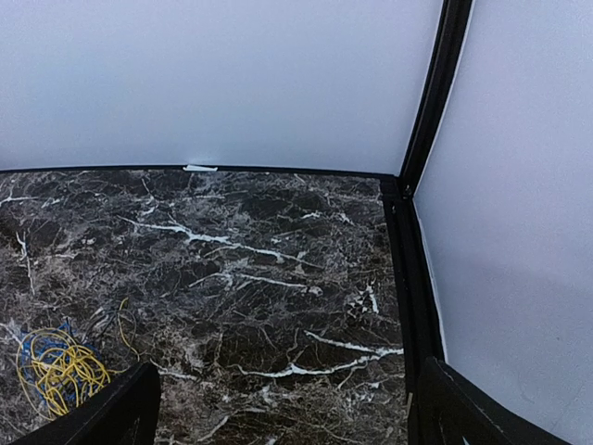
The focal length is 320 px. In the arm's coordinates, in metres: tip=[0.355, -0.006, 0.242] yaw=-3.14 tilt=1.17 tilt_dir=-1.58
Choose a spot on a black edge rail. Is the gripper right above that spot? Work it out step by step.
Black edge rail: pixel (446, 48)
Where the gripper would land: (284, 432)
Gap right in the image ≈ 0.216 m
Gap up in the image ≈ 0.391 m
Image right, in the arm's axes = (cos(yaw), sin(yaw)) = (cos(-3.14), sin(-3.14)) = (-1.000, -0.002)
Image up, in the arm's axes = (-sin(yaw), cos(yaw)) = (0.002, -1.000)
Move = gap right * image right + gap up * image up = 0.216 * (-1.000, -0.002) + 0.391 * (0.002, -1.000) = (-0.215, -0.391) m
Target = tip + move = (0.355, -0.006) + (-0.215, -0.391) = (0.140, -0.397) m
Distance to move = sqrt((-0.215)^2 + (-0.391)^2) = 0.446 m
Lined up (within 0.02 m)? 0.446 >= 0.02, so no
